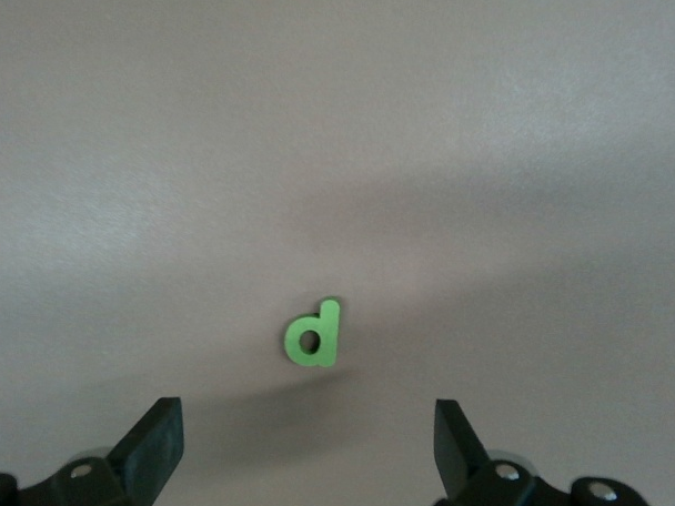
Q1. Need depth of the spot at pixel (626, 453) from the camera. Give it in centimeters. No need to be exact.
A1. 22 centimeters

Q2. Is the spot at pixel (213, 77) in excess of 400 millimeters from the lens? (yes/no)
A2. no

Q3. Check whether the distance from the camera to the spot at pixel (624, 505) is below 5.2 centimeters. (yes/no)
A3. no

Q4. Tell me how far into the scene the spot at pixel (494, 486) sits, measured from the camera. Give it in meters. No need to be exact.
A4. 0.10 meters

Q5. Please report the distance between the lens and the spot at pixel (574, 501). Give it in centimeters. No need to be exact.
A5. 10 centimeters

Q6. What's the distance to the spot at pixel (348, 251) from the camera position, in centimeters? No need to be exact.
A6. 21 centimeters

